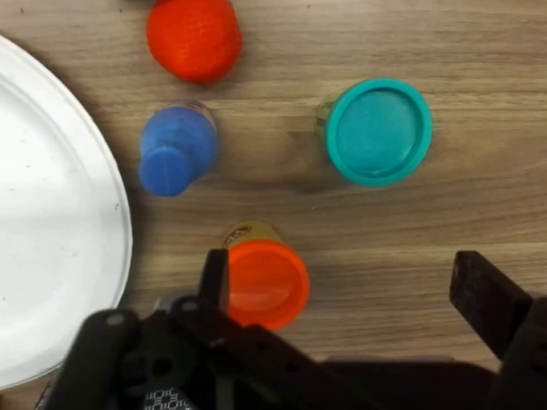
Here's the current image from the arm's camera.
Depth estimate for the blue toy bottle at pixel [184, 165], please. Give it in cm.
13.4 centimetres.
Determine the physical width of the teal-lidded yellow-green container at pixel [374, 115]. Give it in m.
0.051 metres.
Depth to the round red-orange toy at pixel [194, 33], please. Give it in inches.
7.2 inches.
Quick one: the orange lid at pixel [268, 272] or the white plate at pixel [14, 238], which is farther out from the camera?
The white plate.
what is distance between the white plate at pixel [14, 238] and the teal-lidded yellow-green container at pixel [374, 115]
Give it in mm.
212 millimetres.
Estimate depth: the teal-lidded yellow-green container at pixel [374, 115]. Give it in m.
0.198 metres.
